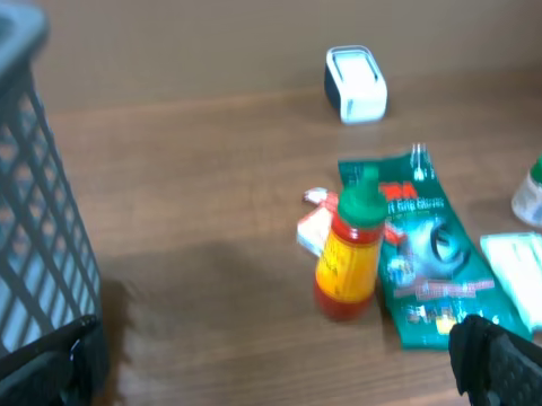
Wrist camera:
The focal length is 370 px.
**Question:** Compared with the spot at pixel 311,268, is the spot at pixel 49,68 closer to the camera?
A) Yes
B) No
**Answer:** B) No

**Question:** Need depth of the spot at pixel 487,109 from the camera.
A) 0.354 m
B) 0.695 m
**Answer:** B) 0.695 m

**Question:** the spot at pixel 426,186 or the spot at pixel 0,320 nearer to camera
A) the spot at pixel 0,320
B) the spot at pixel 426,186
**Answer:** A) the spot at pixel 0,320

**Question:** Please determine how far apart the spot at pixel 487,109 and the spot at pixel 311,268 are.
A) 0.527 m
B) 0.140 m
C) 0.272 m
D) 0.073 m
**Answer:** A) 0.527 m

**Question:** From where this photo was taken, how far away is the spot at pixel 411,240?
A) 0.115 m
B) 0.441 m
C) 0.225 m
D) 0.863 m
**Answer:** B) 0.441 m

